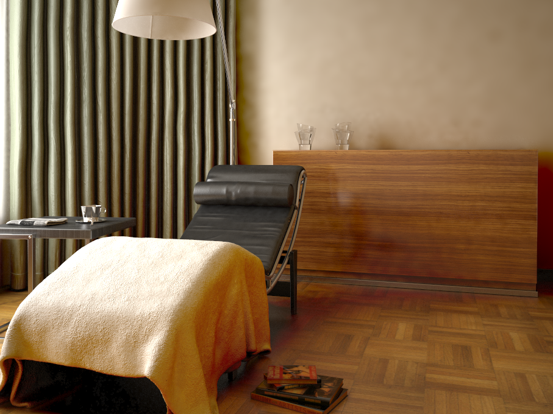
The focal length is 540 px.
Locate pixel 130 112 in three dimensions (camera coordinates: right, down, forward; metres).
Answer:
(-1.00, -0.64, 3.64)

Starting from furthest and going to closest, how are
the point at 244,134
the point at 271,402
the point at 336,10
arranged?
the point at 244,134
the point at 336,10
the point at 271,402

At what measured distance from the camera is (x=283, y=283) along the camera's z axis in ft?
9.69

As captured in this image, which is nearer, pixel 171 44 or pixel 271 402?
pixel 271 402

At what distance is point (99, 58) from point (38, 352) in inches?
89.9

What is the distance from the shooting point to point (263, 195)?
293 cm

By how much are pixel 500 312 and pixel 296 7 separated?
257 cm

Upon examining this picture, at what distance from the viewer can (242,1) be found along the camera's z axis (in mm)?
4125

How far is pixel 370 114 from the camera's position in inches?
154

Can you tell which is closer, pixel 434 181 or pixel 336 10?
pixel 434 181

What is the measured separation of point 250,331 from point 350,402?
46 centimetres

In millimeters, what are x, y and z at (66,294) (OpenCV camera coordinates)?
(-701, 290, 1828)

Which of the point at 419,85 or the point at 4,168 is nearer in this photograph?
the point at 4,168

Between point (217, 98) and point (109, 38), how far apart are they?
33.6 inches

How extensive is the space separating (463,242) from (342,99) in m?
1.36

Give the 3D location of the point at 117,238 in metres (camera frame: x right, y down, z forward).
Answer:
(-0.64, 0.13, 2.20)

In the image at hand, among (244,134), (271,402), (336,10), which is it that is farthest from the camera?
(244,134)

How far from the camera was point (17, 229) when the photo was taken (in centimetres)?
246

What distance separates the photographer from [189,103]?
3876 mm

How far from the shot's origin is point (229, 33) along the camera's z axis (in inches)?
155

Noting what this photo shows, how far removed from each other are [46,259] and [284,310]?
162cm

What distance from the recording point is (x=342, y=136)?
3.64 m

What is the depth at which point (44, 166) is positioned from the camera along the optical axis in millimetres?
3450
